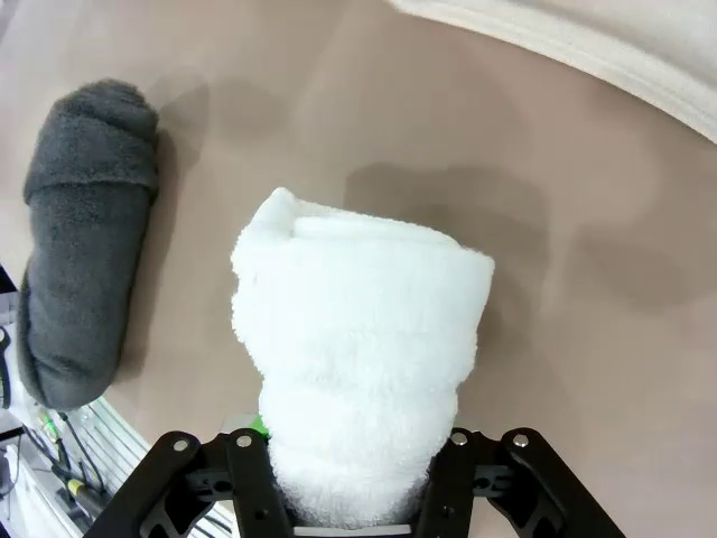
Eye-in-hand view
The z-distance from the camera to the roll at (359, 349) is 9.0 cm.
Between the gray towel at (82, 240) and pixel (140, 235), the one that comes first in depth is the gray towel at (82, 240).
The distance from the roll at (359, 349) to the gray towel at (82, 240) is 17.6 cm.
Between pixel (454, 479) and pixel (614, 296), the more distant from the lens is pixel (614, 296).
The z-distance from the camera to pixel (317, 360) is 9.0 cm.
Pixel (298, 235) is at a depth of 9.6 cm.
Between pixel (369, 224) and pixel (436, 18), the greater distance from the camera belongs to pixel (436, 18).
Pixel (614, 296) lies at a distance from pixel (436, 18) of about 14.5 cm.
